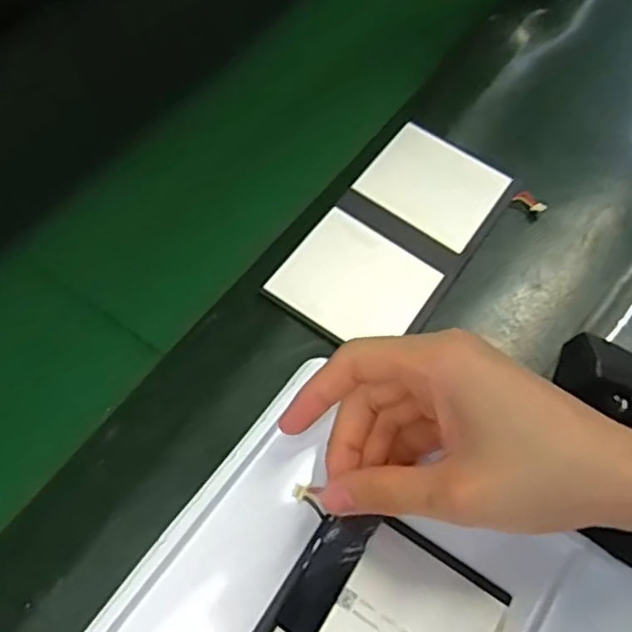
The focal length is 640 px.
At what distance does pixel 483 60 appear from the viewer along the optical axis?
47.2 centimetres

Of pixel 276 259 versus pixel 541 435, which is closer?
pixel 541 435

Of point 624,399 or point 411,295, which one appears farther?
point 411,295

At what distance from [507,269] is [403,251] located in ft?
0.221

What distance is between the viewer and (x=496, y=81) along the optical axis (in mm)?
463

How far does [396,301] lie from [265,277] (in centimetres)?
7.9

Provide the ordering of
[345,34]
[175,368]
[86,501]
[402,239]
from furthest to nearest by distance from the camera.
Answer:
[345,34] > [402,239] > [175,368] > [86,501]

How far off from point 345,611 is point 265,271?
189 millimetres

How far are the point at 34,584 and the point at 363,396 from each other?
17.9cm

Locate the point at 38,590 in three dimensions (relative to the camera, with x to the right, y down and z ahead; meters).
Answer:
(-0.131, 0.130, 0.304)

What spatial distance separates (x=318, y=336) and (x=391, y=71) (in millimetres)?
239

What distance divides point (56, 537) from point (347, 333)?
0.182 meters

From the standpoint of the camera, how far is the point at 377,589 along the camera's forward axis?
29.8 cm

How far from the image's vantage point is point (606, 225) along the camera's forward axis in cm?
40.4

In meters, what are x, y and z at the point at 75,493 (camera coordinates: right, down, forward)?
(-0.121, 0.089, 0.324)

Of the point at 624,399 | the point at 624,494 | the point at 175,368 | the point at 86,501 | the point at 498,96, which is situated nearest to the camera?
the point at 624,494

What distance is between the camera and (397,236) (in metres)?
0.400

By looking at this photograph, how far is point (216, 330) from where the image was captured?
1.218ft

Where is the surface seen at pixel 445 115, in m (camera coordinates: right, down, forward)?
(0.092, -0.142, 0.457)

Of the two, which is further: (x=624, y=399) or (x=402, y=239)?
(x=402, y=239)

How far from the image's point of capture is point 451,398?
0.258 metres

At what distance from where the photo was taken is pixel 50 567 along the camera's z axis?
308 mm

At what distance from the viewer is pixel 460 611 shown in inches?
11.62
